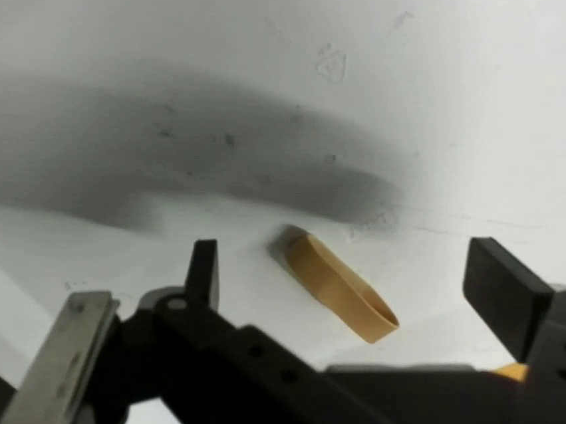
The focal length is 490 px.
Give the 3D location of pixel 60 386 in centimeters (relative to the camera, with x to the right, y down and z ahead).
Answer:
(-4.0, 3.1, 8.6)

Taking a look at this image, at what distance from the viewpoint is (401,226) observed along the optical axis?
0.645ft

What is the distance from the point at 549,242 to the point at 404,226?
0.201ft

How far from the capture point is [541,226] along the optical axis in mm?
200

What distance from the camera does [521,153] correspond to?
7.18 inches

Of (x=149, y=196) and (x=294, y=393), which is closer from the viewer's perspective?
(x=294, y=393)

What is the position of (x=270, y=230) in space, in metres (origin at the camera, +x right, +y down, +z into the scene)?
(-0.005, 0.008, 0.194)

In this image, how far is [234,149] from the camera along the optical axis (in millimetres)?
175

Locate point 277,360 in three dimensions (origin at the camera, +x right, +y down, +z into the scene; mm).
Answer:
(-1, 27, 88)

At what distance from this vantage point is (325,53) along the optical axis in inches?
6.27

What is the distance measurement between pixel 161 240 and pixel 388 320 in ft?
0.327

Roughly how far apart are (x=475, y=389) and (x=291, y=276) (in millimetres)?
122

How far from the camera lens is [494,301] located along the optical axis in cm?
14.8

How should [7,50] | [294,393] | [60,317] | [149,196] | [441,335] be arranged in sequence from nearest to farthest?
[294,393], [60,317], [7,50], [149,196], [441,335]

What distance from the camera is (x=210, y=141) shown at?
17.3 cm

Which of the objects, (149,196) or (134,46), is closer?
(134,46)

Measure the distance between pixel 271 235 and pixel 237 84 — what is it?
2.47 inches

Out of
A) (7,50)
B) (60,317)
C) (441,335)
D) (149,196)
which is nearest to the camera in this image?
(60,317)

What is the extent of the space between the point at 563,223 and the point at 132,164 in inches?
6.68

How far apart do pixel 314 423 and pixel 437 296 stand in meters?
0.158

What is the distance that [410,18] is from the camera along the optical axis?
0.509 feet

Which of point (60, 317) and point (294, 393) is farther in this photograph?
point (60, 317)

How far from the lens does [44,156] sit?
172 millimetres
